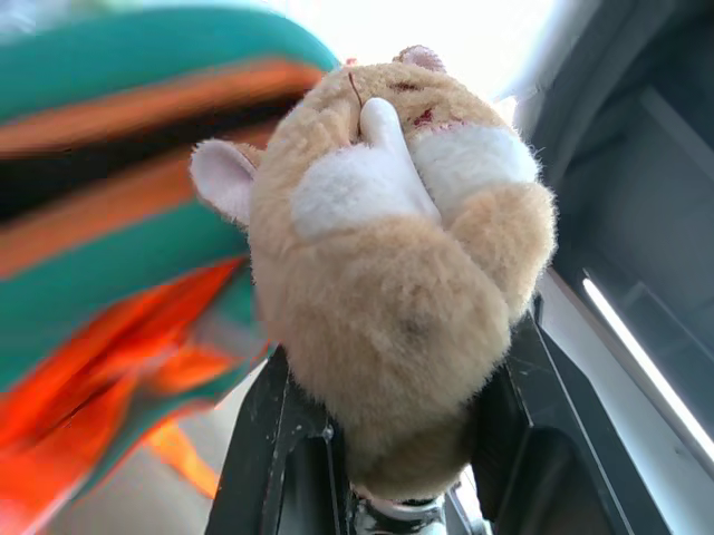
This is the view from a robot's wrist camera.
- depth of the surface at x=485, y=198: 65 mm
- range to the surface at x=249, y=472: 57 mm
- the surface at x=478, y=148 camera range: 72 mm
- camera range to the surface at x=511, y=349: 63 mm
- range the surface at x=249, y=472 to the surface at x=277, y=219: 36 mm
